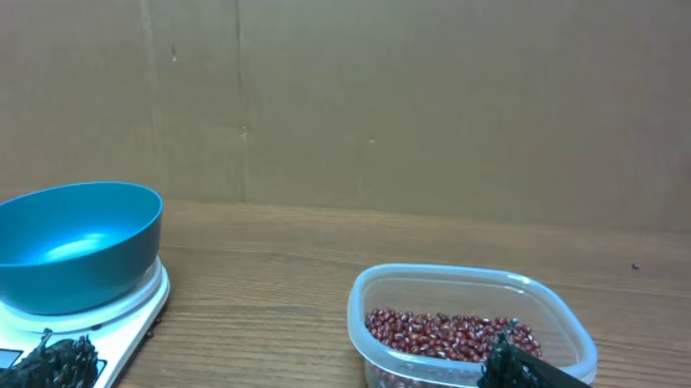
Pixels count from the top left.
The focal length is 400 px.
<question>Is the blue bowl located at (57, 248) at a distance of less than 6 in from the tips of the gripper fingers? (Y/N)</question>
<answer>N</answer>
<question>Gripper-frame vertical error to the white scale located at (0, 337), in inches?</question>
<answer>6.4 in down</answer>
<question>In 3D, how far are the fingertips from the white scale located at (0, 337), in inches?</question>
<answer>~13.7 in</answer>
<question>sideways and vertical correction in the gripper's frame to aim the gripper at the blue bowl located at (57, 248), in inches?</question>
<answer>9.8 in left, 5.3 in down</answer>
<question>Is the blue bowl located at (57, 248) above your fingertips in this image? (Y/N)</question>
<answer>Y</answer>
